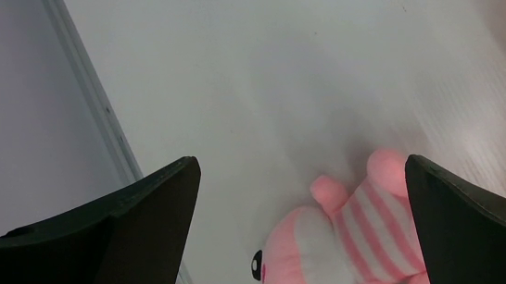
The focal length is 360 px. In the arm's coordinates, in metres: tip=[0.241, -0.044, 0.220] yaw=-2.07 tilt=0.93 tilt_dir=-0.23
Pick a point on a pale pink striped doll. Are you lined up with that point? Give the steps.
Pale pink striped doll: pixel (340, 267)
Where the gripper would land, going straight down: (379, 141)
Offset right in the image ~ -0.020 m
Offset up in the image ~ -0.096 m
Image right, in the arm's axes = (cos(yaw), sin(yaw)) = (cos(-2.07), sin(-2.07)) = (-0.479, -0.878)
Image up, in the arm's axes = (-sin(yaw), cos(yaw)) = (0.878, -0.479)
Move = offset right * image right + offset up * image up = -0.020 * (-0.479, -0.878) + (-0.096) * (0.878, -0.479) = (-0.075, 0.064) m
Goal = tip + move = (0.241, -0.044) + (-0.075, 0.064) = (0.166, 0.020) m
Length of the move = sqrt((-0.075)**2 + 0.064**2) = 0.099 m
Lined up (within 0.02 m)? 0.099 >= 0.02, so no
